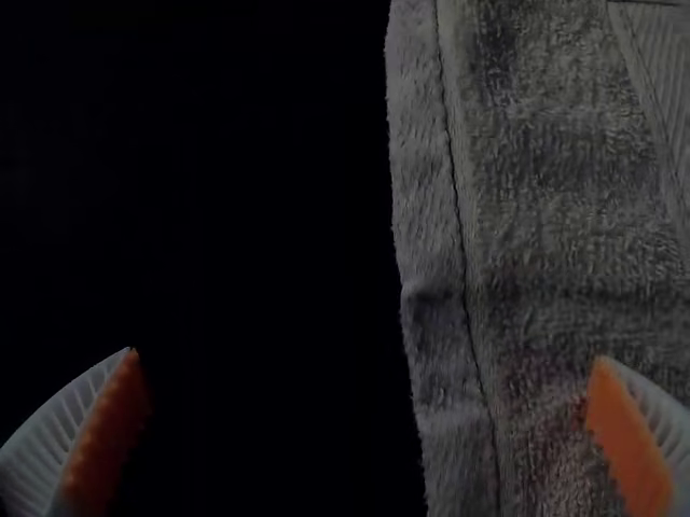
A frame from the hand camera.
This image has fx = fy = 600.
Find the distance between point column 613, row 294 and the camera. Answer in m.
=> About 0.127 metres.
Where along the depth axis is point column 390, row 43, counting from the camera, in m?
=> Estimated at 0.147 metres.
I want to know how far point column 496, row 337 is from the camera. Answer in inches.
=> Maybe 4.9 inches.
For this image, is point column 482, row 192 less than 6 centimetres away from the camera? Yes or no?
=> no
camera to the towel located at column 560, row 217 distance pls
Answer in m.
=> Looks like 0.131 metres.
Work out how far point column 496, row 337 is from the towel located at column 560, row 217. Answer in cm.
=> That's roughly 3.2 centimetres.
